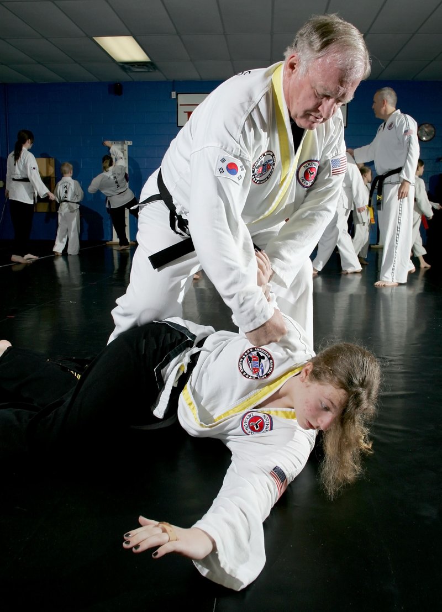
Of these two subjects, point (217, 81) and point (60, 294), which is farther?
point (217, 81)

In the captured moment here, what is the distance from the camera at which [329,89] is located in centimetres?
124

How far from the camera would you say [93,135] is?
10422 millimetres

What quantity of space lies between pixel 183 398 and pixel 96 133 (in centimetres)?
1003

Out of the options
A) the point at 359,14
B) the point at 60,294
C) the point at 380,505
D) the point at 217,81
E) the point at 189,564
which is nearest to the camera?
the point at 189,564

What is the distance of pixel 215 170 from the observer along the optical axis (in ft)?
4.24

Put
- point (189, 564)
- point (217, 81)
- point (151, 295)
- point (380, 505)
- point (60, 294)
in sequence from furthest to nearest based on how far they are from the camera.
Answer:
1. point (217, 81)
2. point (60, 294)
3. point (151, 295)
4. point (380, 505)
5. point (189, 564)

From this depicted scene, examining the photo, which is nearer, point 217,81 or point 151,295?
point 151,295

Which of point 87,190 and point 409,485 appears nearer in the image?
point 409,485

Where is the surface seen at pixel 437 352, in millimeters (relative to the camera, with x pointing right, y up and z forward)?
(1233, -263, 2771)

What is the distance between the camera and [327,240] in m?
5.83

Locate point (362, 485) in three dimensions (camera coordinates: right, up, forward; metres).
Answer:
(0.42, -0.54, 1.46)

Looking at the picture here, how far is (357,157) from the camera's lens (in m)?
6.12

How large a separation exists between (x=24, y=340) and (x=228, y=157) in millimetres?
2021

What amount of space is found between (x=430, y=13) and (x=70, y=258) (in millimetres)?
6077

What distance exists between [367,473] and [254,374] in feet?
1.61

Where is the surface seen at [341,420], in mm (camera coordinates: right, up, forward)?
(321, -307, 1300)

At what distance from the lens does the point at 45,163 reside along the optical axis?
10.4 metres

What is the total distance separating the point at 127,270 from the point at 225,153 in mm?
4844

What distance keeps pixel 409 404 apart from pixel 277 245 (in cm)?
92

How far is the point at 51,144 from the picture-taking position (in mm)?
10484

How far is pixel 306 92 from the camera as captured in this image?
1.28 metres

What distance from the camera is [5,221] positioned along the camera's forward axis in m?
10.9
